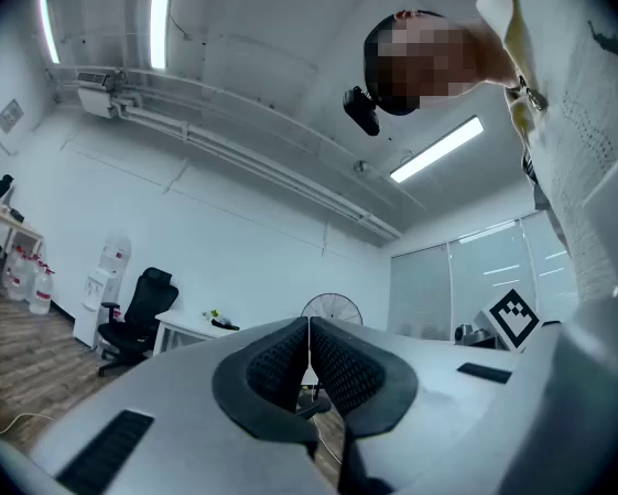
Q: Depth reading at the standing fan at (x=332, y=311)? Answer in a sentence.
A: The estimated depth of the standing fan at (x=332, y=311) from the camera is 2.24 meters.
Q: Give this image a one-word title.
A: Office
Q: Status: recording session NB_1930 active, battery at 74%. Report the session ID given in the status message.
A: The session ID is NB_1930.
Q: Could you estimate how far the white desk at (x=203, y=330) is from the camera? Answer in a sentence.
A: In this image, the depth of the white desk at (x=203, y=330) is roughly 1.42 meters.
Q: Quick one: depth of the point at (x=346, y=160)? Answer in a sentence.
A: The range from the camera to the point at (x=346, y=160) is 2.94 meters.
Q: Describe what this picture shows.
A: A wide-angle view past a gripper's dark textured jaws shows a white-walled office with a water dispenser, a desk chair, a fan and a person with a blurred face leaning in from above.
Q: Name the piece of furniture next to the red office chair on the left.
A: The chair is black; a white table.
